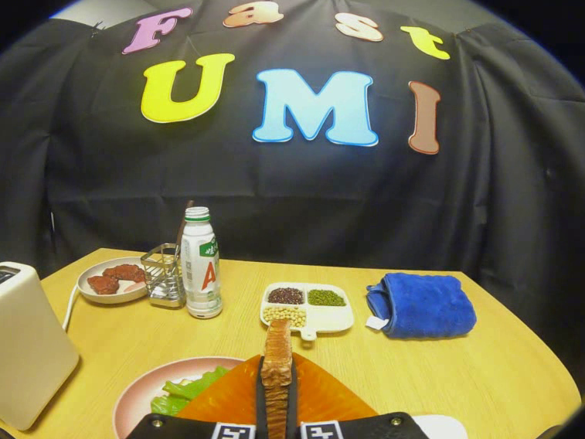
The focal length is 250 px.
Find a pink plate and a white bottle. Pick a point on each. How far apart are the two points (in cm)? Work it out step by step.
Pink plate: pixel (132, 408), depth ≈ 18.2 cm
White bottle: pixel (200, 250), depth ≈ 34.6 cm
Gap in the image plane ≈ 19.4 cm
Depth gap = 34.6 − 18.2 = 16.4 cm
Total distance = √(gap in the image plane² + depth gap²) = √(19.4² + 16.4²) = 25.4 cm
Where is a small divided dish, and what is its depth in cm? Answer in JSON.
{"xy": [328, 318], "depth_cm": 39.6}
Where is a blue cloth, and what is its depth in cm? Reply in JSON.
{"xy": [423, 306], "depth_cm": 35.4}
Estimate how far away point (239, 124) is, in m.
0.652
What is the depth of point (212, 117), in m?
0.644
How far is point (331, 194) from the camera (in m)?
0.713
